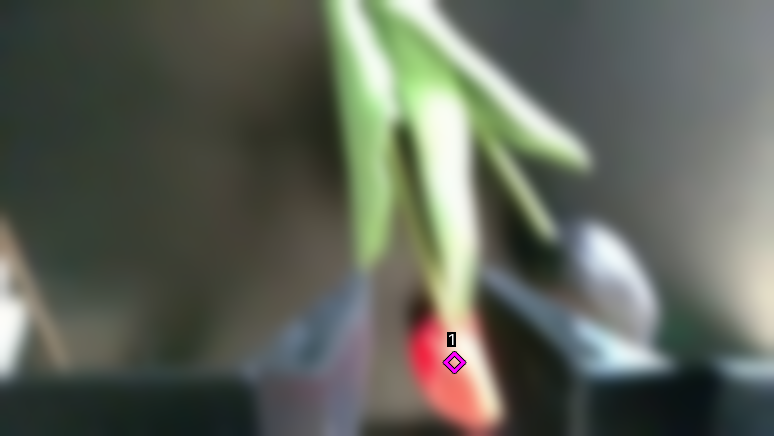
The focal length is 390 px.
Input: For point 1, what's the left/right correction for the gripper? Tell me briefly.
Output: 0.9 cm right, more or less.
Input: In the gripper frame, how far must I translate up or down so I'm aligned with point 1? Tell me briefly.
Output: It's 3.3 cm down.
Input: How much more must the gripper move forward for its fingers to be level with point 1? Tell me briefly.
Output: 0.8 cm from the fingertips.
